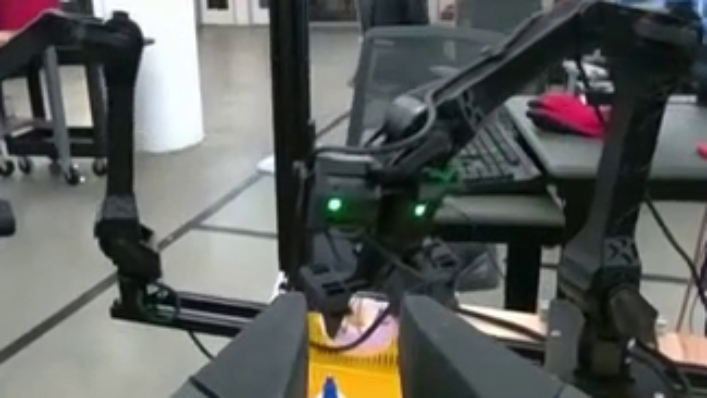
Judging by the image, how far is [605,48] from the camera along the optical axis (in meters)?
0.674

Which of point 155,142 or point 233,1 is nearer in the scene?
point 155,142

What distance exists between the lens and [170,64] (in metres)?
4.201

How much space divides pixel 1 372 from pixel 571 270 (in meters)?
2.171

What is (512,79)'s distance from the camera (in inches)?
26.04

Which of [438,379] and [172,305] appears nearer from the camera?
[438,379]

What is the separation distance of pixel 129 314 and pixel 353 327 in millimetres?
370

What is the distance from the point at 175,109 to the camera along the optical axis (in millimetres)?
4304

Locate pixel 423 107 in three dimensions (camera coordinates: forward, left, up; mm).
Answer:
(652, -62, 83)

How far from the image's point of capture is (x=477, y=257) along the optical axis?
170.3 cm

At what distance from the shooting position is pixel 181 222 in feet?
11.491

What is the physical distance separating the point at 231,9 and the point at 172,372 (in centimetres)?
357.1

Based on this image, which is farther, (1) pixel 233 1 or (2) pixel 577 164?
(1) pixel 233 1

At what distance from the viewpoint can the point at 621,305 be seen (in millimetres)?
776

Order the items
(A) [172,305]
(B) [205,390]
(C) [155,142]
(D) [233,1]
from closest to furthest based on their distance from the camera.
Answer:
(B) [205,390]
(A) [172,305]
(C) [155,142]
(D) [233,1]

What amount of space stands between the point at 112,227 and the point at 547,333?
0.590m

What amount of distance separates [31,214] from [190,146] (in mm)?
1193

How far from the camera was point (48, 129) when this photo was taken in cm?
410.8

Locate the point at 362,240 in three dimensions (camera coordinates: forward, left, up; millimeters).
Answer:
(713, -7, -41)

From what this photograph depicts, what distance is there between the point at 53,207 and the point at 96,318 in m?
1.409

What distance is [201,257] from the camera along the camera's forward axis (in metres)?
3.092

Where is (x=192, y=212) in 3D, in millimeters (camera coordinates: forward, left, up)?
(3626, 847, -68)

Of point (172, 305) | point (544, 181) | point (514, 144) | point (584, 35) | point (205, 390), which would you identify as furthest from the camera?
point (514, 144)
